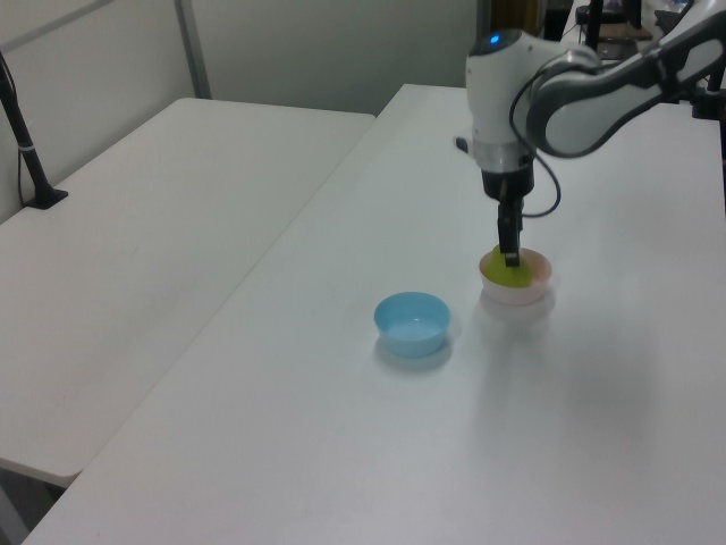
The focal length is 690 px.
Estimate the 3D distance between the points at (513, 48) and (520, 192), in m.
0.21
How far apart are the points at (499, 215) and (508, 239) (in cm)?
5.1
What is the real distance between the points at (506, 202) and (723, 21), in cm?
35.6
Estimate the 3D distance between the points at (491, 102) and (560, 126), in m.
0.12
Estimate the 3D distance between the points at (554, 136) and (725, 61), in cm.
19.7
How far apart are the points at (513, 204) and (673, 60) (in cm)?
30.0
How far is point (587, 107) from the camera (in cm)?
79.8
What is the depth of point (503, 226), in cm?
99.2
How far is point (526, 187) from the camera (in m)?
0.99
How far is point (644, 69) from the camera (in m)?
0.78
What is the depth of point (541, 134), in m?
0.83
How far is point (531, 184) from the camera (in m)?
1.00
